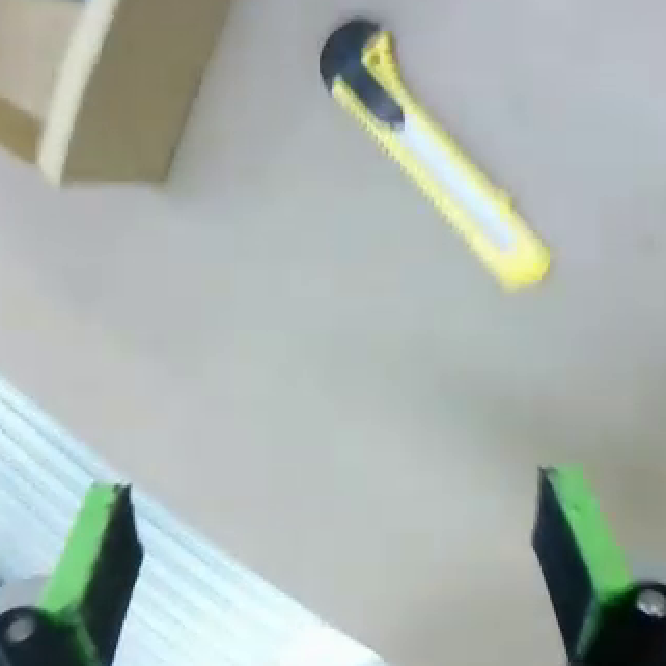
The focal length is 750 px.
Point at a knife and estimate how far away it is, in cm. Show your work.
Position in the image: (436, 162)
Opposite edges: (335, 29), (523, 287)
Size in the image = sqrt((523 - 335)^2 + (287 - 29)^2) = 319 px
Real size: about 14.5 cm
Distance from the camera = focal length * real size / size in the image = 750 * 14.5 / 319 = 34.1 cm
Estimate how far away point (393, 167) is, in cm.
34.1
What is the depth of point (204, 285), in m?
0.40
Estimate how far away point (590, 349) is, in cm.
31.1
